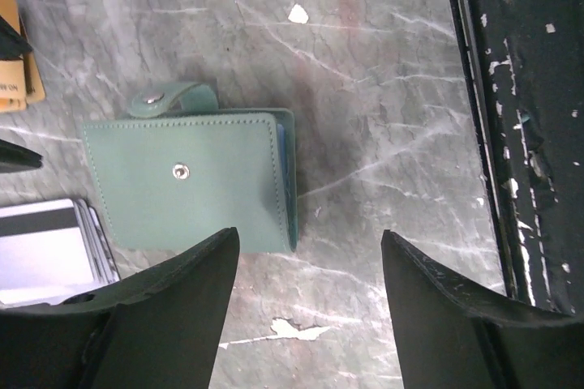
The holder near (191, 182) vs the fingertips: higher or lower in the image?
In the image, the holder near (191, 182) appears higher than the fingertips.

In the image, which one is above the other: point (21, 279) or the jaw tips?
The jaw tips appear above point (21, 279) in the image.

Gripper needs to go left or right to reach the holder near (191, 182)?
Easy: left.

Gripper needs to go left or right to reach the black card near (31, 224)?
Easy: left.

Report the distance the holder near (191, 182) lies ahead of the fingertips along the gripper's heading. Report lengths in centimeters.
3.8 cm or so.

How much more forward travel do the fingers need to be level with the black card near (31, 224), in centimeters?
4.1 cm ahead.

